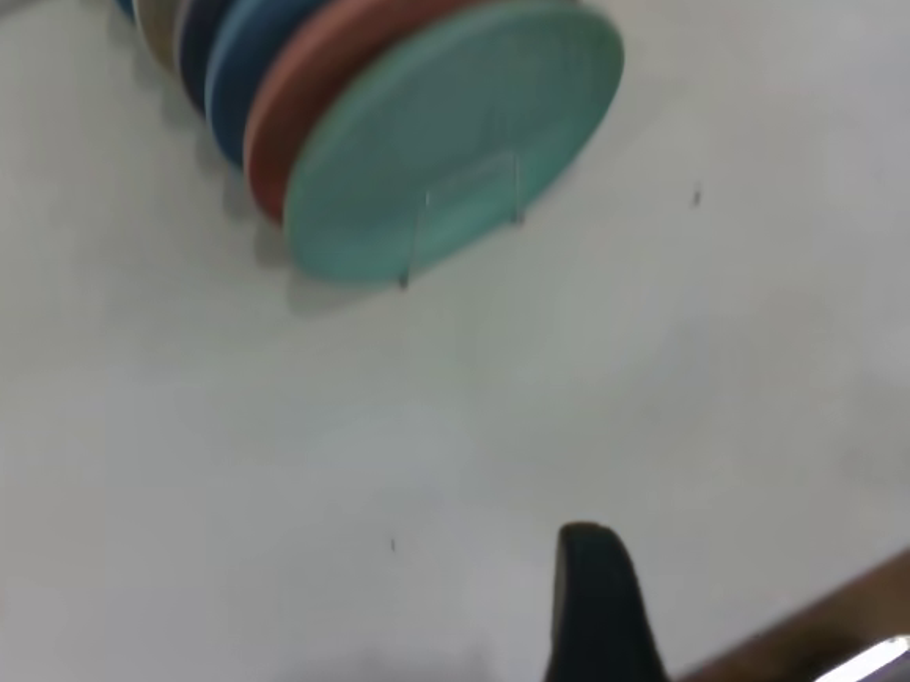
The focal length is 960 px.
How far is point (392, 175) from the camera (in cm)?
50.3
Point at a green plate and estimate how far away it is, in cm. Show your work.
Location: (461, 124)
Opposite edges: (286, 227), (620, 39)
Size in pixels = sqrt((620 - 286)^2 + (227 - 39)^2) = 383 px
Real size: about 19.6 cm
Depth = focal length * real size / size in pixels = 960 * 19.6 / 383 = 49.1 cm
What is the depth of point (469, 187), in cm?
56.0
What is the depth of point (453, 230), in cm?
57.5
